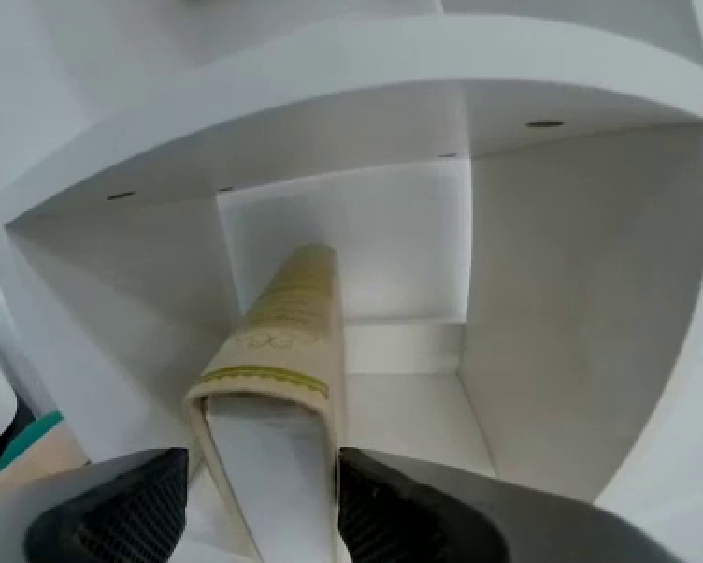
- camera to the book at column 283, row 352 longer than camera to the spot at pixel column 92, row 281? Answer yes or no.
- No.
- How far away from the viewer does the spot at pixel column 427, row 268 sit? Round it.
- Roughly 30 centimetres.
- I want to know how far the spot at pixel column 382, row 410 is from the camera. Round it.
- Roughly 28 centimetres.
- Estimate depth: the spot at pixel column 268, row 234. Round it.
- Roughly 30 centimetres.
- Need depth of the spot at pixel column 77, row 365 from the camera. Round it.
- Roughly 10 centimetres.
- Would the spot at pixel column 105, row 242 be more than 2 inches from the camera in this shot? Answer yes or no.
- Yes.
